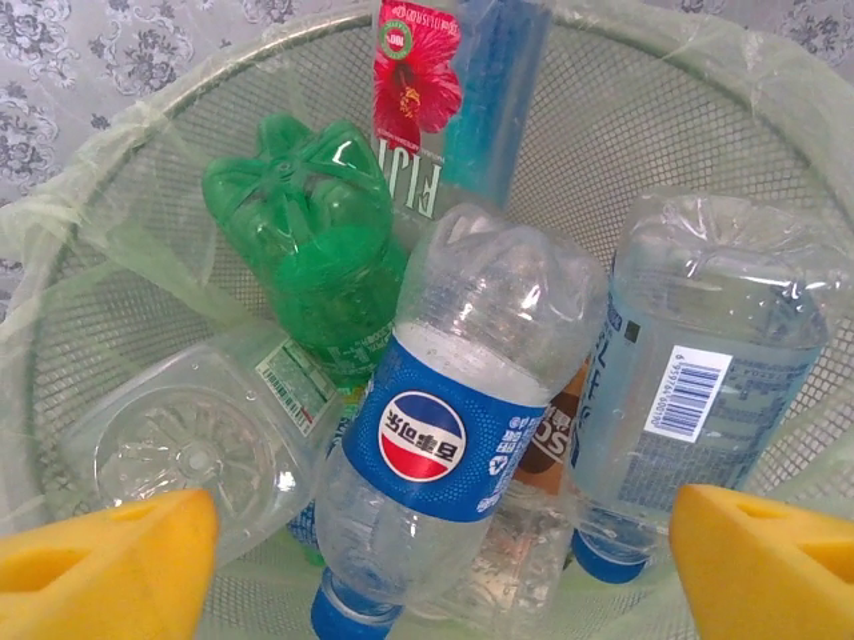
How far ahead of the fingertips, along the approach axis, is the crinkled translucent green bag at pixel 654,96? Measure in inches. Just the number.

6.1

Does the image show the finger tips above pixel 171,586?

Yes.

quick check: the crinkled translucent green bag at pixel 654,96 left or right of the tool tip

right

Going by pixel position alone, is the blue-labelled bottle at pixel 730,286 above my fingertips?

Yes.

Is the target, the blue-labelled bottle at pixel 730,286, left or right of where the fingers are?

right

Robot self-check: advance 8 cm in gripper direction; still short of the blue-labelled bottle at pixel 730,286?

No.

